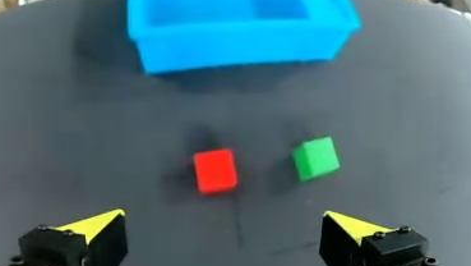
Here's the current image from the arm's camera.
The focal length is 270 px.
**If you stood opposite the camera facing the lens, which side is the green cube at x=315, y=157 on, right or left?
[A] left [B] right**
A

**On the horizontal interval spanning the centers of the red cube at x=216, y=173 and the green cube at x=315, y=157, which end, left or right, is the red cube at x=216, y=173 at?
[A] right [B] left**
B

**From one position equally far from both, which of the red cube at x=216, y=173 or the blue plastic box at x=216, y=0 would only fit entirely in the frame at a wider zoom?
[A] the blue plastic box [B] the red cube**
A

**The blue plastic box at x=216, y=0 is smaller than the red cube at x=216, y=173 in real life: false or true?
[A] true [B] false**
B

